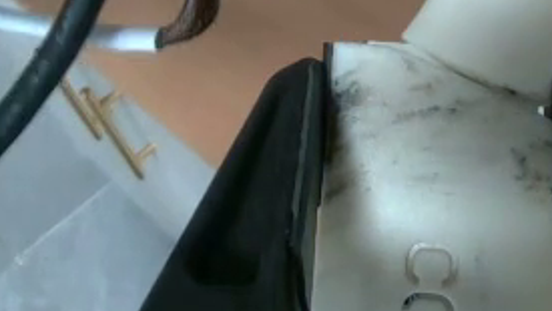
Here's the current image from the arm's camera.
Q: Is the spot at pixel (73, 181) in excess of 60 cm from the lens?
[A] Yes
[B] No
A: [A]
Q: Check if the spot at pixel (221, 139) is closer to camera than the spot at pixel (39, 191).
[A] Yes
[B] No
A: [A]
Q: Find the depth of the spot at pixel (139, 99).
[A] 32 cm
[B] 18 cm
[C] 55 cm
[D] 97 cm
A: [C]
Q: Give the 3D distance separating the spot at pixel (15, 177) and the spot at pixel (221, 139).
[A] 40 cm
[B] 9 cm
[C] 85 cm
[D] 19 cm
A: [C]
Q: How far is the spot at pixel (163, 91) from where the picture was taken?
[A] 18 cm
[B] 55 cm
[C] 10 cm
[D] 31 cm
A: [B]
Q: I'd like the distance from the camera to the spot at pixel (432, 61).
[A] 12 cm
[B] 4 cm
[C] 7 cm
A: [A]
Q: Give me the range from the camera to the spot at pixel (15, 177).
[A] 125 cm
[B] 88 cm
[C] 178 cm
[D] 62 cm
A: [A]
